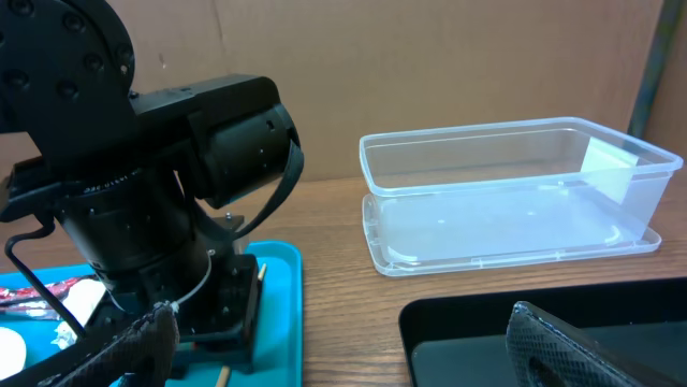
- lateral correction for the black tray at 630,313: right
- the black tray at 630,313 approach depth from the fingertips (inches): 6.2
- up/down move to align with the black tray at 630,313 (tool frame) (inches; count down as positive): 5.8
